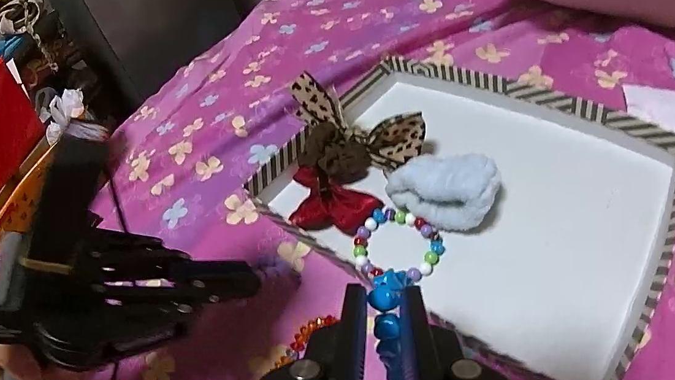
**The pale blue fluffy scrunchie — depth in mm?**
about 260 mm

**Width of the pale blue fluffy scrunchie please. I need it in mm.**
about 55 mm

